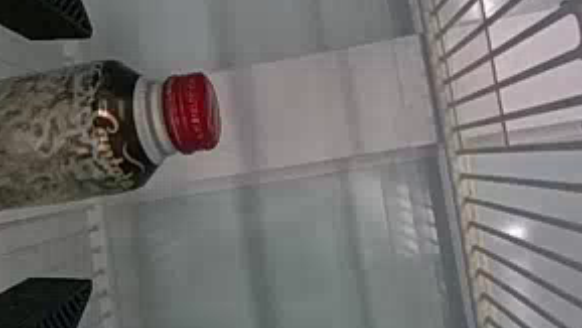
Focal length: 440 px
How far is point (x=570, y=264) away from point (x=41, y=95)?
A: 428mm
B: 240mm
B: 240mm
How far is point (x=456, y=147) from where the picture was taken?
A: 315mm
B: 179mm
A: 315mm
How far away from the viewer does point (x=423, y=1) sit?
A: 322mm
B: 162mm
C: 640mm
A: 322mm
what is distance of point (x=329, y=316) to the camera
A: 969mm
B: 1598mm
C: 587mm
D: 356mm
D: 356mm
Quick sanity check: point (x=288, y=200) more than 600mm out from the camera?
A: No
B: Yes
A: No
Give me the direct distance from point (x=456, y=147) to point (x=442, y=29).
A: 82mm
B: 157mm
A: 82mm
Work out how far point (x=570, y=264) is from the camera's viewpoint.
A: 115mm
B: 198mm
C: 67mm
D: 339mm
B: 198mm
